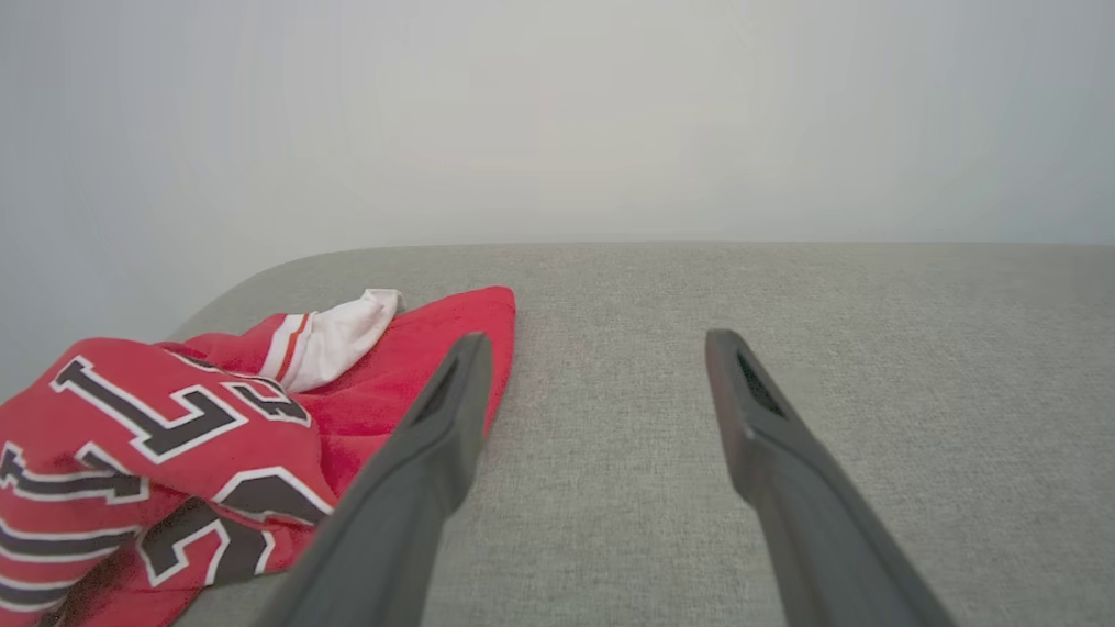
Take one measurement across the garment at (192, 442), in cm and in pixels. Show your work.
Actual size ≈ 9.9 cm
Endpoints: (134, 341), (265, 571)
Size in the image = √((265 - 134)² + (571 - 341)²) = 265 px
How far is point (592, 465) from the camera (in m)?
0.25
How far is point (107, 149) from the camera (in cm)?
58.1
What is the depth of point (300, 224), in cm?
62.7
